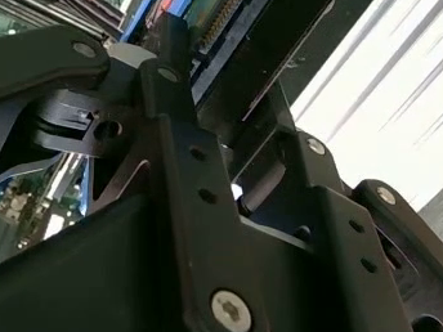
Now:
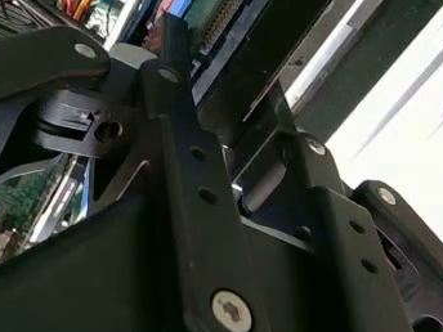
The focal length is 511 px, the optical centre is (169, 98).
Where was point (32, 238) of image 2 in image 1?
[48, 196]
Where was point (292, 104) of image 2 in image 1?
hidden
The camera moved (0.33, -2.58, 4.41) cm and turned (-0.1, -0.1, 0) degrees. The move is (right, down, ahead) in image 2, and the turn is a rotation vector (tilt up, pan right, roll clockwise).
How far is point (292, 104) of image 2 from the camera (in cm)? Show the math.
In image 1: hidden, so can't triangulate
Depth: about 22.3 cm
